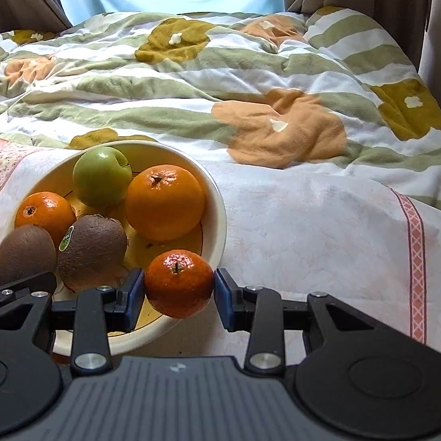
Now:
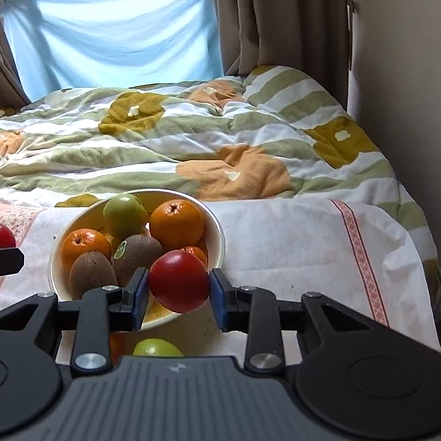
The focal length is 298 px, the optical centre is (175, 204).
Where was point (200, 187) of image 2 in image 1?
[236, 134]
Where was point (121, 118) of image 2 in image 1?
[161, 45]
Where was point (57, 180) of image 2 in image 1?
[80, 110]
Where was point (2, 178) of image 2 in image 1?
[26, 106]
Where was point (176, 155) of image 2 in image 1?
[216, 93]
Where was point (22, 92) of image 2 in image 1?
[62, 16]
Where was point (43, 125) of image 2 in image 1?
[76, 50]
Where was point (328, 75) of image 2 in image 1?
[402, 29]
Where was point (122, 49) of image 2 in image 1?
out of view
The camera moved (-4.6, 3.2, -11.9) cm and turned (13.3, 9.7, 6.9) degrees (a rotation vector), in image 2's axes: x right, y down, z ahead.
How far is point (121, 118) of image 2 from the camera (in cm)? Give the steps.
Match in image 1: (161, 45)
Lens distortion: too large to triangulate
Depth by eye ≈ 102.6 cm
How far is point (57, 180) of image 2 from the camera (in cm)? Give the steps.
Match in image 1: (80, 110)
Lens distortion: too large to triangulate
Depth by eye ≈ 86.4 cm
